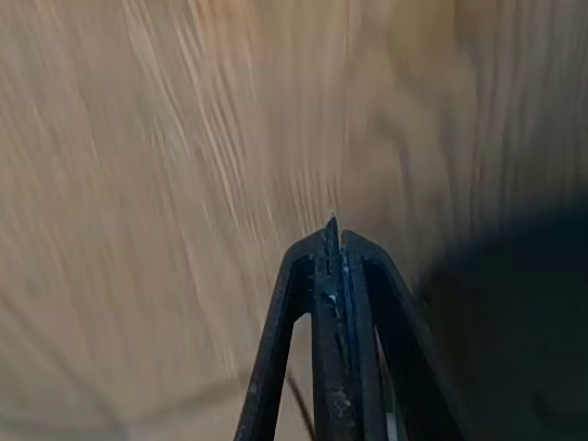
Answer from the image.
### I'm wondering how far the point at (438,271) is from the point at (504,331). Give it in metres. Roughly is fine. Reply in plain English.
Straight-line distance, the point at (504,331) to the point at (438,271): 0.12 m.

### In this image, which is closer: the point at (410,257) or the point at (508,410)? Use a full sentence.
The nearer to the camera, of the point at (410,257) and the point at (508,410), is the point at (508,410).

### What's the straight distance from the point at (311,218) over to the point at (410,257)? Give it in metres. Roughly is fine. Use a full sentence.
The real-world distance between the point at (311,218) and the point at (410,257) is approximately 0.09 m.

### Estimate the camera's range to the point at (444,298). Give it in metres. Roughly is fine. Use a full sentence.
The z-distance from the camera to the point at (444,298) is 0.52 m.

